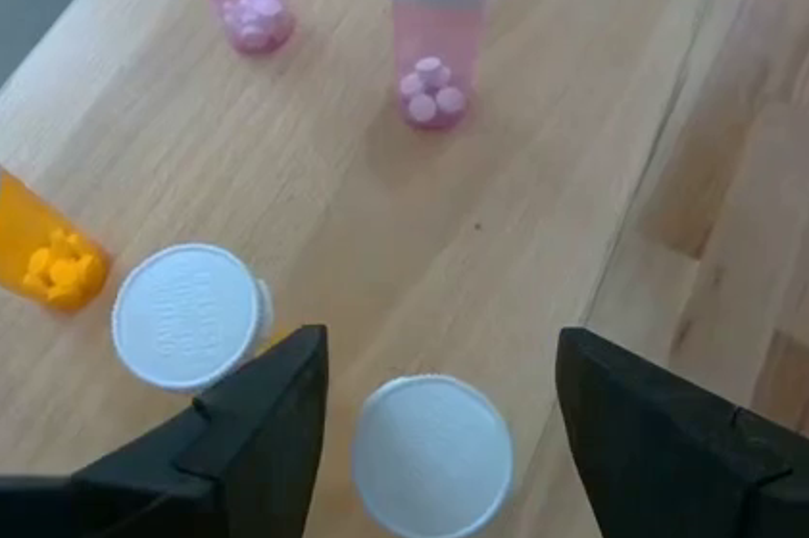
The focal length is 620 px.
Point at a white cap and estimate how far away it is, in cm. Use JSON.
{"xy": [435, 444], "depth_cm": 9.9}
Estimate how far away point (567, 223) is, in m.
0.183
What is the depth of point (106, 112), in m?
0.198
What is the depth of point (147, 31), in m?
0.209
